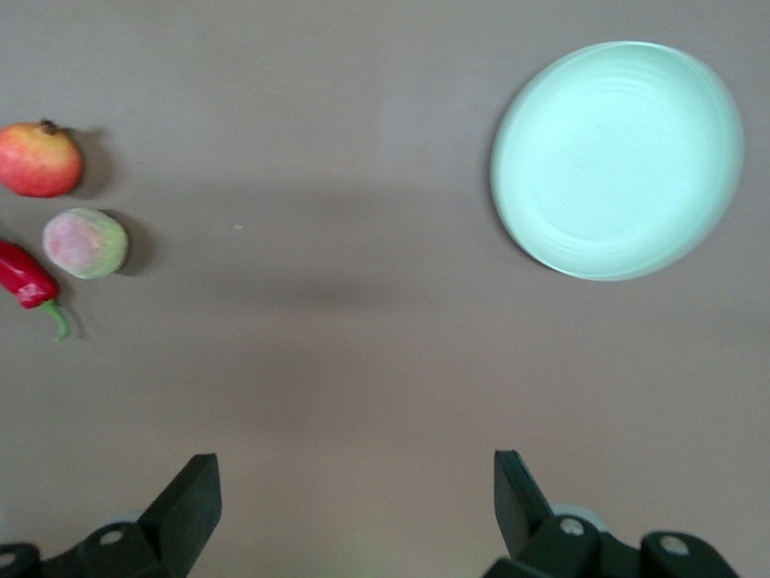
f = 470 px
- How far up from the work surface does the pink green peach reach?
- about 2.5in
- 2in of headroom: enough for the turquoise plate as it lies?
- yes
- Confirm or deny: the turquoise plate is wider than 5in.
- yes
